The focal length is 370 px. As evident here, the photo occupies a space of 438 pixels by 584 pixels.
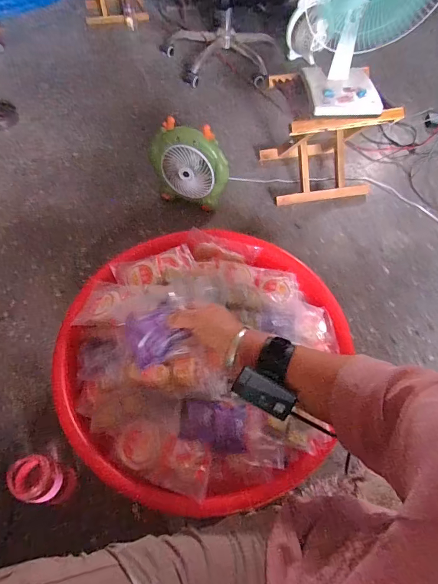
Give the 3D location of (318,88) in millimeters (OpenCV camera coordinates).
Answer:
(270, -554, 1003)

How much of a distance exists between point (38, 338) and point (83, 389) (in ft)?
1.147

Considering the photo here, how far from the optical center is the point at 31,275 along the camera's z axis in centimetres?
108.5

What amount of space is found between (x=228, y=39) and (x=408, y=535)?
189.3cm

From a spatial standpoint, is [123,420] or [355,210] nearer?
[123,420]

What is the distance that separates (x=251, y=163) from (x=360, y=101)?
0.434 m

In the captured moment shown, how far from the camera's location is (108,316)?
0.754 metres

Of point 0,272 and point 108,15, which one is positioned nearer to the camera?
point 0,272

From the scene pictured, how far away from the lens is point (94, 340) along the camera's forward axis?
74.3 centimetres

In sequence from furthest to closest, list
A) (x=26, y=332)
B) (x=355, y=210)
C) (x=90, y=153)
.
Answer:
(x=90, y=153) → (x=355, y=210) → (x=26, y=332)

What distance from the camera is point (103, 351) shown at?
73.2cm

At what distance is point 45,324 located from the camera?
1.005 m

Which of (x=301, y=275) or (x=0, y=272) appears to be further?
(x=0, y=272)

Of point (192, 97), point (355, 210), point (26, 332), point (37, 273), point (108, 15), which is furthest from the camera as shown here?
point (108, 15)

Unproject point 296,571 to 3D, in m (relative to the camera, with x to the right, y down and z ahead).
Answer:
(0.071, 0.257, 0.339)

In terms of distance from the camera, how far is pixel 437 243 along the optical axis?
3.665ft

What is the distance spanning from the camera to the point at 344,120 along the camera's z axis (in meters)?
0.992

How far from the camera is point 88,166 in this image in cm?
134.2

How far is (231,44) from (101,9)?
0.874 meters

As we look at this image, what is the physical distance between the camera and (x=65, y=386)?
71.7 cm

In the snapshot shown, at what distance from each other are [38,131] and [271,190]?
0.953m

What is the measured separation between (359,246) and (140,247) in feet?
2.186

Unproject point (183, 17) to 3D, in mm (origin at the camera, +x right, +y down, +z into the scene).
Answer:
(-190, -1484, 1997)
